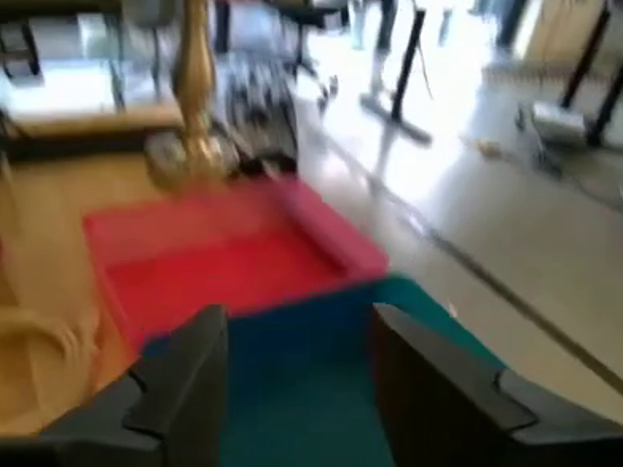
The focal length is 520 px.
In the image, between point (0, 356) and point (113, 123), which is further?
point (113, 123)

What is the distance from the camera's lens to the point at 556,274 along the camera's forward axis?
7.181ft

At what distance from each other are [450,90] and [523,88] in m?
0.685

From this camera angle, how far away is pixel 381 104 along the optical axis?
356.1cm

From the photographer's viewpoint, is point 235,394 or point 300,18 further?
point 300,18

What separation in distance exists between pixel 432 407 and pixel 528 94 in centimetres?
449.8

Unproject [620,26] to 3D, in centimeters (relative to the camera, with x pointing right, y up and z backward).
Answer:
(189.4, 128.1, -338.7)

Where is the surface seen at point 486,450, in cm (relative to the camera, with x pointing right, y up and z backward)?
(2.1, -2.6, -6.4)

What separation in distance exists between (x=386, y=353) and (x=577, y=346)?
1.994m

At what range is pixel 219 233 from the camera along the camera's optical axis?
0.586 metres

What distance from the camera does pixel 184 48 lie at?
61.5 centimetres

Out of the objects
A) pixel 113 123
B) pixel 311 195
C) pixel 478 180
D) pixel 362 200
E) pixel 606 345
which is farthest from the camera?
pixel 478 180

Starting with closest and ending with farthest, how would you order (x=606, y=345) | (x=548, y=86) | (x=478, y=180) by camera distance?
1. (x=606, y=345)
2. (x=478, y=180)
3. (x=548, y=86)

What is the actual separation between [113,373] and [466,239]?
2056mm

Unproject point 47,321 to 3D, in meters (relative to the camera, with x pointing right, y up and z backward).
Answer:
(-0.235, -0.078, -0.436)

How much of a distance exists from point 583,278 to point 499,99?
2150 millimetres

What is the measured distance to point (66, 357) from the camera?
0.416 m

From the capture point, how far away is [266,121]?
2559 millimetres

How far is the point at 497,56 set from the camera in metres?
4.620

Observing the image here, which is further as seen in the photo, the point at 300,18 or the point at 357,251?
the point at 300,18

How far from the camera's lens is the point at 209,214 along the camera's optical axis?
1.856 feet

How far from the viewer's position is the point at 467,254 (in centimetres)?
220.4

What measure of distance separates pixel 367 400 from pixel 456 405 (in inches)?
15.20
